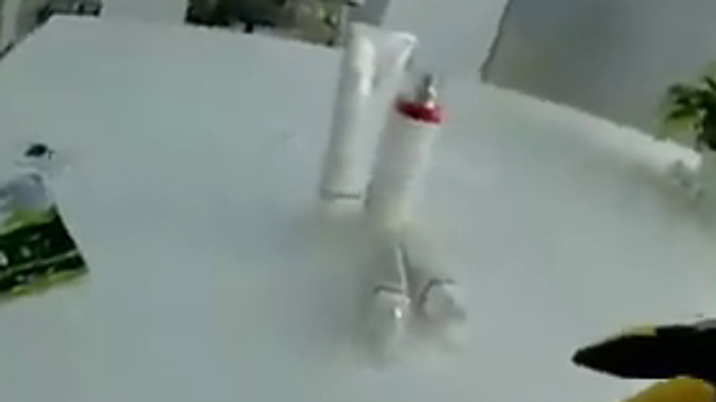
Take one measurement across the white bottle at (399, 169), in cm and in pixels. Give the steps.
True size ≈ 14.9 cm
Edge pixels: (383, 227), (427, 74)
Size in pixels = √((427 − 383)² + (227 − 74)²) = 159 px
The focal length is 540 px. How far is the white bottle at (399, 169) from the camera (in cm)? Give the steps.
Distance from the camera = focal length × true size ÷ size in pixels = 540 × 14.9 ÷ 159 = 50.6 cm
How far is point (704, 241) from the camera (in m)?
0.891
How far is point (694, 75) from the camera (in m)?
2.513
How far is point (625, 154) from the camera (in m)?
1.248
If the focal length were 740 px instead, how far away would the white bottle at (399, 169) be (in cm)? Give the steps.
Distance from the camera = focal length × true size ÷ size in pixels = 740 × 14.9 ÷ 159 = 69.3 cm
